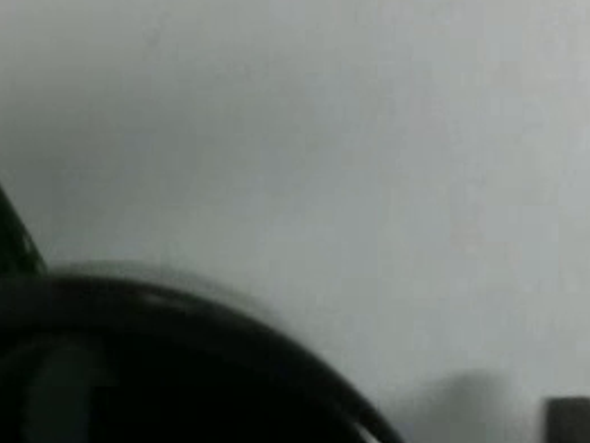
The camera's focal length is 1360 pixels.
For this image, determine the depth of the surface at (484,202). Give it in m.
about 0.204 m

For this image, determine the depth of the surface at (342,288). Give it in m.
about 0.204 m

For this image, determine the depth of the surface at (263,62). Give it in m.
about 0.201 m

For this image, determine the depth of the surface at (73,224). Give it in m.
about 0.202 m

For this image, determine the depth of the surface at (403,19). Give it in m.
about 0.202 m

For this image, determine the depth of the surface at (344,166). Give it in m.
about 0.203 m

